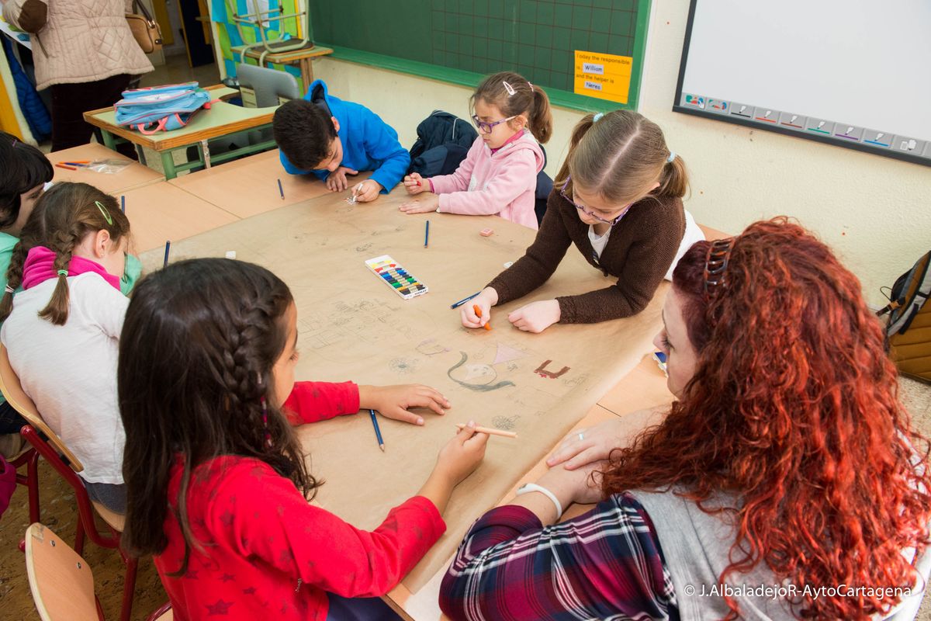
the eyeglasses seen at (590, 213) len: 0.4 feet
